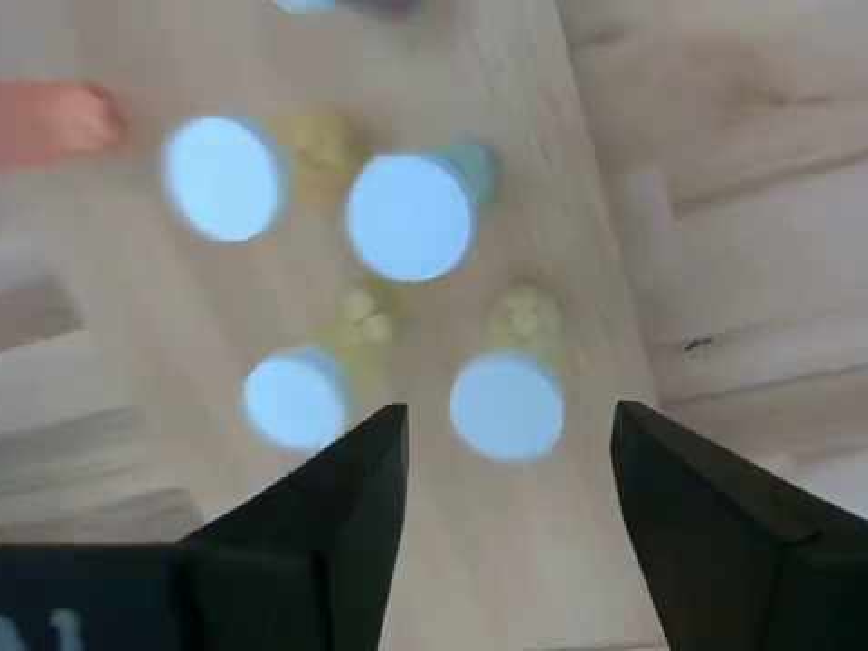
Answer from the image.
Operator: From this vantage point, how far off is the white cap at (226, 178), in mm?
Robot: 121 mm
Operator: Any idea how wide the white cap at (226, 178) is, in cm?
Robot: 3 cm
